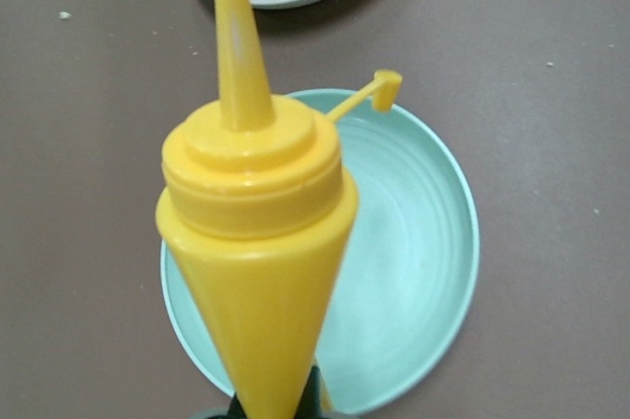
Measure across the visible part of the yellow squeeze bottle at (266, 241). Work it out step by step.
Physical size ≈ 3.6 cm
Edge pixels: (156, 217), (341, 259)
Size in pixels = √((341 - 156)² + (259 - 217)²) = 190 px
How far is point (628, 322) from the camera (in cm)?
23.9
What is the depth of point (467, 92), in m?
0.29
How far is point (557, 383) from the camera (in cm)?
24.3
